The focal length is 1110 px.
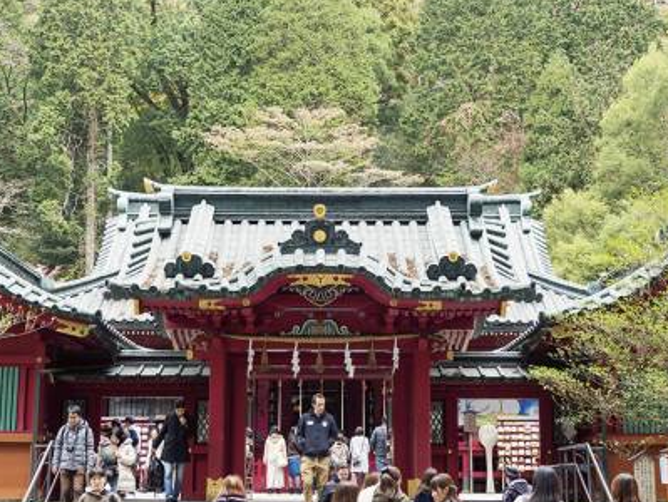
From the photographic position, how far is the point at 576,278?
32.4 metres

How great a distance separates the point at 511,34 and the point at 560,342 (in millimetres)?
29339

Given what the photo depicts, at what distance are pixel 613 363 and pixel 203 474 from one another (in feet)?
26.8

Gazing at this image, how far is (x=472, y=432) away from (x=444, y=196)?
5.57m

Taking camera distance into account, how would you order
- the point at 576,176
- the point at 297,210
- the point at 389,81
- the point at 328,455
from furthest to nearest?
the point at 389,81 → the point at 576,176 → the point at 297,210 → the point at 328,455

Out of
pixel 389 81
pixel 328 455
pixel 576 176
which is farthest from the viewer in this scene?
pixel 389 81

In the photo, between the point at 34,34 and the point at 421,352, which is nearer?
the point at 421,352

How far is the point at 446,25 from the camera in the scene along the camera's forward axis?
155 feet

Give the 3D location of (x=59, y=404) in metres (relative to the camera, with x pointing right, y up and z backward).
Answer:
(-5.28, -2.95, -21.32)

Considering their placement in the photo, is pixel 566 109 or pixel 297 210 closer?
pixel 297 210

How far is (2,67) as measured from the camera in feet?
150

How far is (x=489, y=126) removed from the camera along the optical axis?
144 ft

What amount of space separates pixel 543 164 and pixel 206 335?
25.7 metres

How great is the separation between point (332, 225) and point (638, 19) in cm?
3258

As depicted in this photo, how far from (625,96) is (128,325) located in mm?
24147

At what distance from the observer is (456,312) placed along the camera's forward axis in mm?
17423

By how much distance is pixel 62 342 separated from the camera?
19.8 metres

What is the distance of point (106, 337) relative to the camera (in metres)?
20.1

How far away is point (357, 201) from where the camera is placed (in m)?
22.7

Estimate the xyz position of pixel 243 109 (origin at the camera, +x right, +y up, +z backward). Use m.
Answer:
(-3.54, 5.55, -43.48)

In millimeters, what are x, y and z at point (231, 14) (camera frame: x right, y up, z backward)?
(-4273, 9913, -46434)

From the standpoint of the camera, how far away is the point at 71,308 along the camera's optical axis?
1802 cm

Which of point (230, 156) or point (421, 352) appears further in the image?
point (230, 156)
